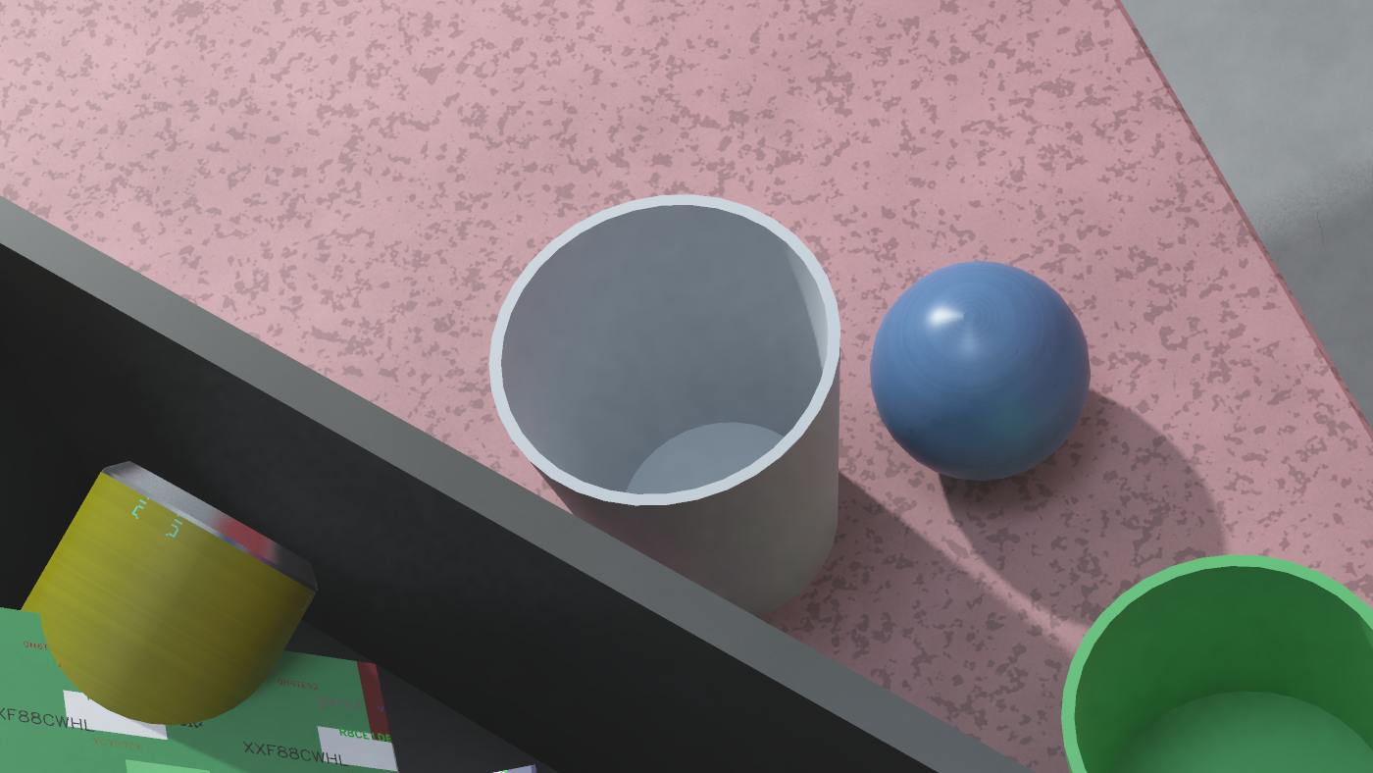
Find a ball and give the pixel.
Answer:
(980, 371)

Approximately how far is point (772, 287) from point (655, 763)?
5.02 inches

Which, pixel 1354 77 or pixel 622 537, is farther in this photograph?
pixel 1354 77

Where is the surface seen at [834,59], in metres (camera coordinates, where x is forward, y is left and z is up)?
(1.031, -0.042, 0.092)

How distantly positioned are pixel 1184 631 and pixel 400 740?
208 millimetres

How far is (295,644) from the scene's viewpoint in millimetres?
966

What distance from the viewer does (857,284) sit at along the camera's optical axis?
994 mm

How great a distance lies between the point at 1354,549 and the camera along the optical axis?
3.055 feet

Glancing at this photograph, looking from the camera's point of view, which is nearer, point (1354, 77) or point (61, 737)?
point (61, 737)

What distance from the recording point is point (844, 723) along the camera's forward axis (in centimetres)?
74.8

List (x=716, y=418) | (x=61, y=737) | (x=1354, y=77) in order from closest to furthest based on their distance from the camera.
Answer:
(x=61, y=737) < (x=716, y=418) < (x=1354, y=77)

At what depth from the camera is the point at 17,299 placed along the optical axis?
0.872 meters

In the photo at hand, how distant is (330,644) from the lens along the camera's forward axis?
0.964 metres

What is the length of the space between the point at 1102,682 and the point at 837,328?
10.6cm

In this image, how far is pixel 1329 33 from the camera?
5.872 feet

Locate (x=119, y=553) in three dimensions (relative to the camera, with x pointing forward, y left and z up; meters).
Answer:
(0.764, 0.119, -0.035)

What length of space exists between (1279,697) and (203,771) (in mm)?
292

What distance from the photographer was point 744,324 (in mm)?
937
